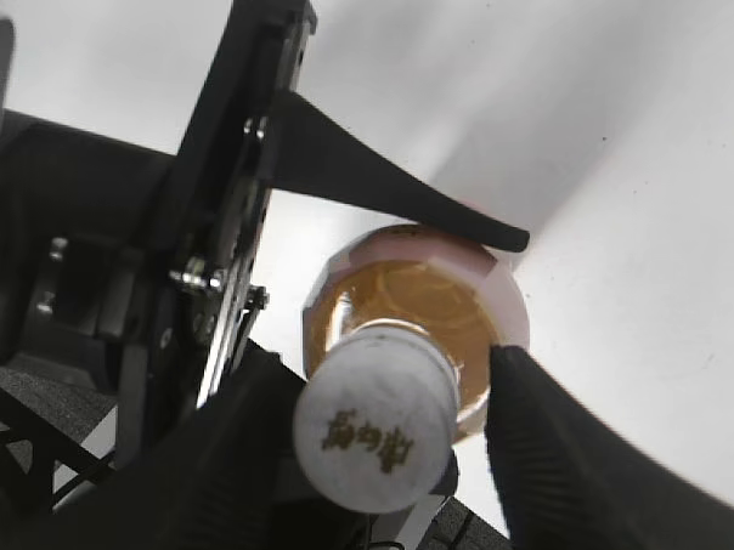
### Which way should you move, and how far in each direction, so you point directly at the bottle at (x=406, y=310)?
0.5 cm right, 0.5 cm up

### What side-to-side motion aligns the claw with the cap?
0.2 cm left

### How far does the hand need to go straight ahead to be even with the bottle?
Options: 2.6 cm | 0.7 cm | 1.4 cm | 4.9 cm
2.6 cm

